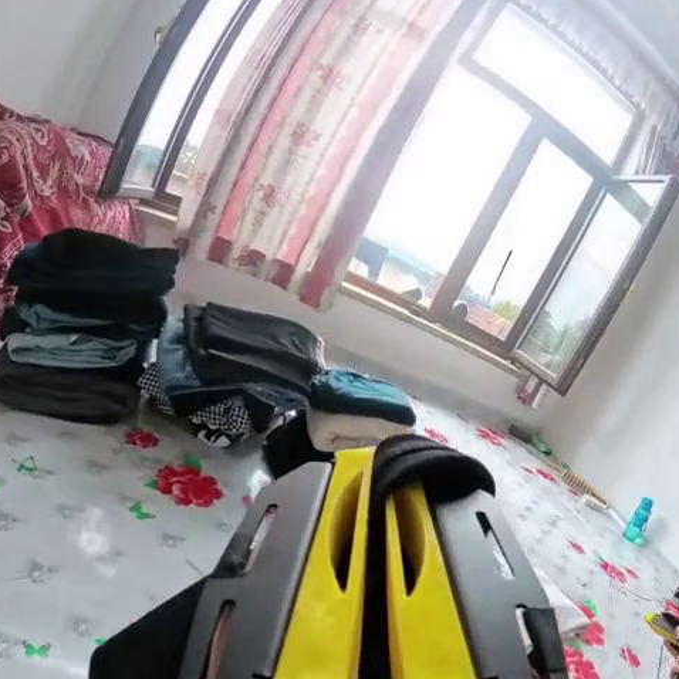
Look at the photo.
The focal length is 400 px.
| less depth (the point at x=571, y=564 vs the point at x=245, y=237) | The point at x=571, y=564 |
| the point at x=242, y=138 distance to camera | 1.83 m |
| far object the point at x=97, y=514 vs the point at x=139, y=134 | The point at x=139, y=134 |
| the point at x=308, y=661 depth | 0.05 m |
